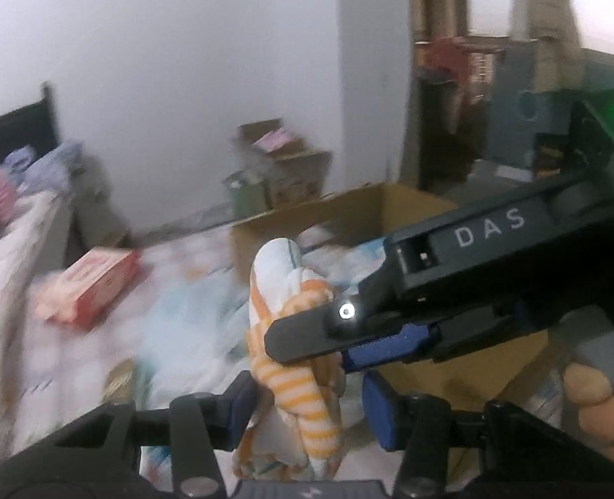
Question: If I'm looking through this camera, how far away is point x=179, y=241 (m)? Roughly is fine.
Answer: Close to 0.71 meters.

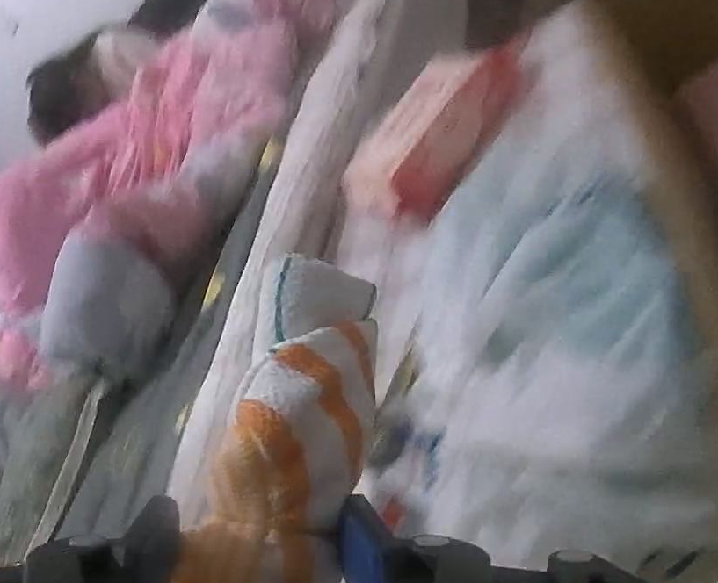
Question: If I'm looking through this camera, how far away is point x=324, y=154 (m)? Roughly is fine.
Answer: Close to 0.73 meters.

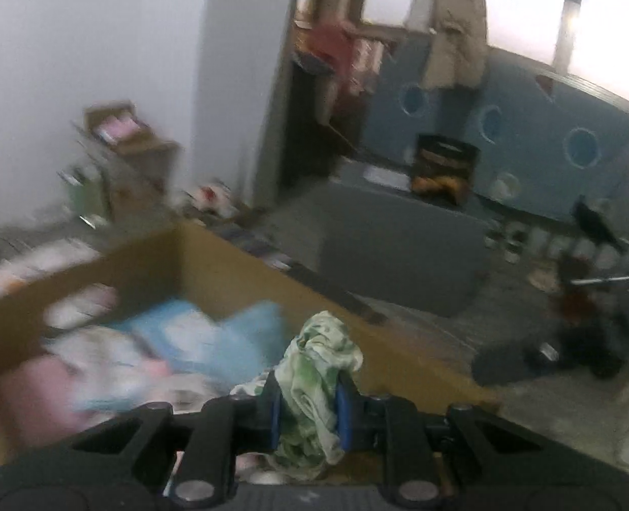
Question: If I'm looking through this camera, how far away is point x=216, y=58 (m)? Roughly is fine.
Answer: Close to 1.32 meters.

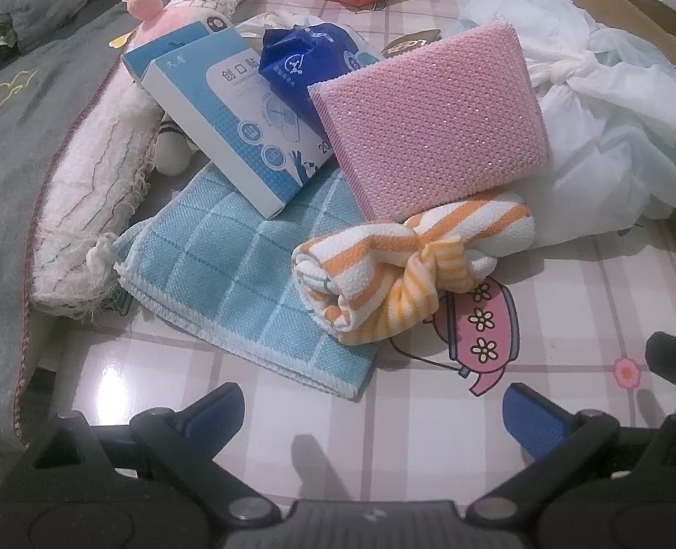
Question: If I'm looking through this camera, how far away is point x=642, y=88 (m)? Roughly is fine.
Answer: Close to 0.18 meters.

